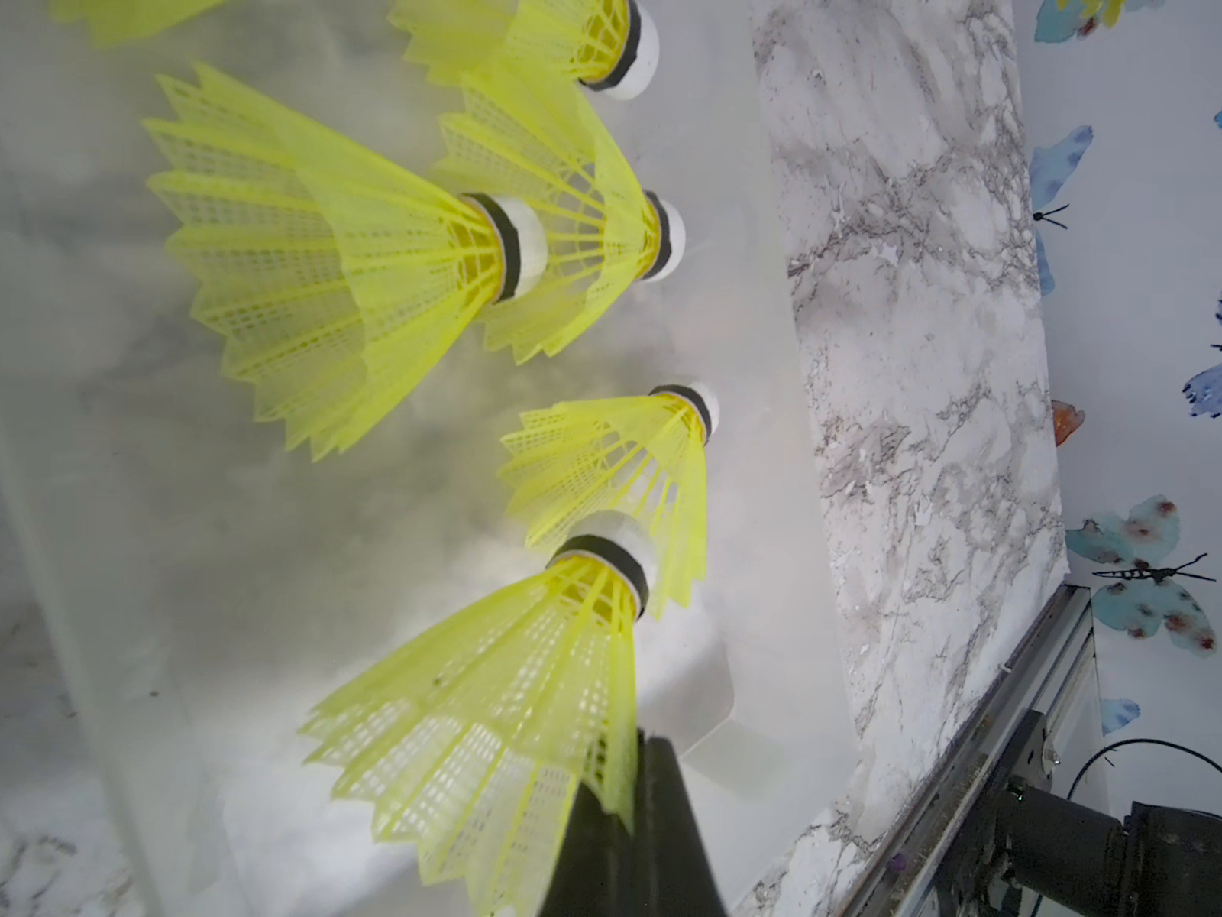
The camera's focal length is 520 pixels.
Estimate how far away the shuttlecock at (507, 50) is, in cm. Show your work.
Real size ≈ 7.2 cm
Edges: (407, 50), (659, 50)
Apparent size = 659 - 407 = 252 px
Distance from the camera = focal length × real size / apparent size = 520 × 7.2 / 252 = 14.9 cm
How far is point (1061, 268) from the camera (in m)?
0.52
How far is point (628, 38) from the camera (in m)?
0.15
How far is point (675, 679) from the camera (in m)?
0.20
